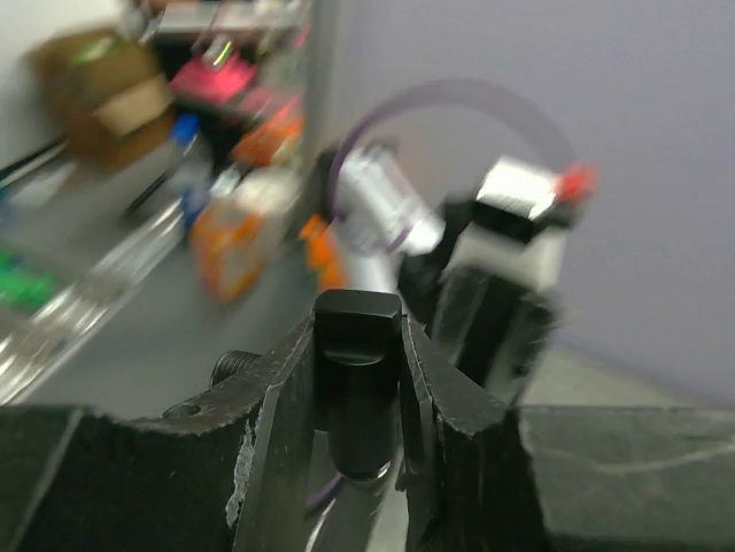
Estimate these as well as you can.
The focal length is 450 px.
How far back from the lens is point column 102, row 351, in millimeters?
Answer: Approximately 673 mm
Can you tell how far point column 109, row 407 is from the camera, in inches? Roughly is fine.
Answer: Approximately 24 in
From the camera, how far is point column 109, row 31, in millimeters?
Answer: Approximately 2193 mm
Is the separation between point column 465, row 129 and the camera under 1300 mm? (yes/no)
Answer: Yes
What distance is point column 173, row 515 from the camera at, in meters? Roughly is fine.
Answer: Approximately 0.05 m
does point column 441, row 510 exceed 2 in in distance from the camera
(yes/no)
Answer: Yes
